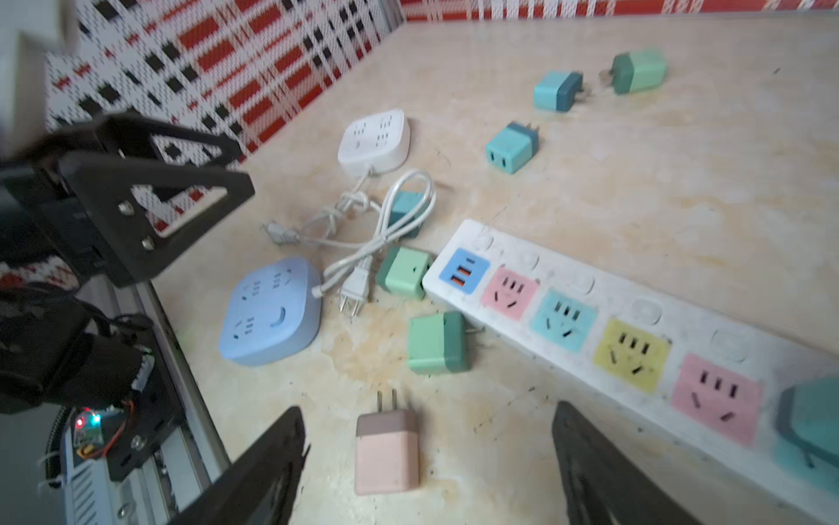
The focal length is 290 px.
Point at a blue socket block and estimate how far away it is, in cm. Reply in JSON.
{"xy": [514, 146], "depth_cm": 32.1}
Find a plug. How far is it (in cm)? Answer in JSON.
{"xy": [386, 431], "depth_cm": 20.5}
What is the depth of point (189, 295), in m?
0.396
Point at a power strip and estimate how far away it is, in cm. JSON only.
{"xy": [700, 372], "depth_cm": 16.8}
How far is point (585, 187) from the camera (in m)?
0.297
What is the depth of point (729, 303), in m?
0.208
